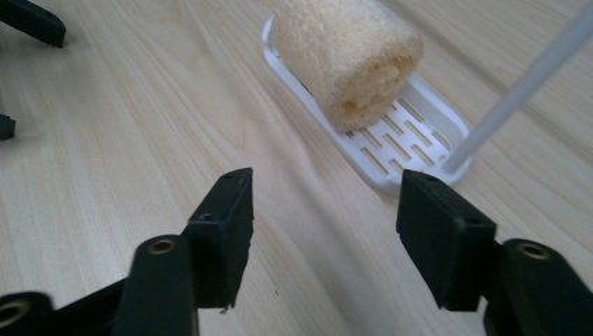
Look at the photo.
The distance between the lens and the surface at column 253, row 185 is 178 millimeters.
The surface at column 512, row 70 appears at a camera distance of 220 millimeters.
The camera is separated from the surface at column 358, row 311 by 147 millimeters.
The surface at column 379, row 256 and the surface at column 541, row 128 differ in depth, and the closer of them is the surface at column 379, row 256.
The 3D distance between the surface at column 512, row 70 and the surface at column 358, row 311 comes to 204 millimeters.
The vector from the surface at column 541, row 128 to the surface at column 38, row 128 has a length of 330 millimeters.
The surface at column 38, row 128 appears at a camera distance of 197 millimeters.
Along the camera's viewing axis, the surface at column 434, row 151 is 185 millimeters out.
